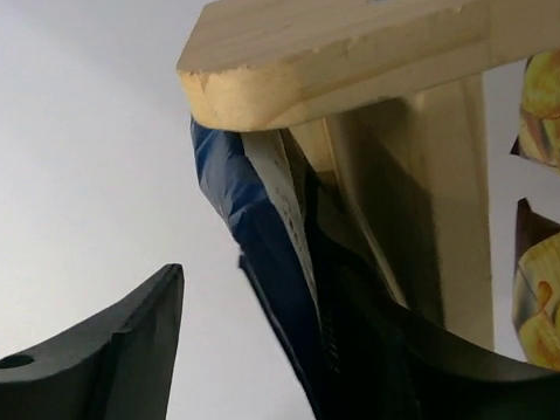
Need the farther of the point at (453, 297) and the point at (484, 34) from the camera. Answer in a sentence.
Given the point at (453, 297) and the point at (484, 34), the farther one from the lens is the point at (453, 297).
Need the farther of the point at (450, 218) and the point at (74, 188) from the camera. Answer in a sentence.
Given the point at (450, 218) and the point at (74, 188), the farther one from the lens is the point at (74, 188).
Need the farther of the point at (234, 4) and the point at (106, 114) from the camera. Answer in a sentence.
Given the point at (234, 4) and the point at (106, 114), the farther one from the lens is the point at (106, 114).
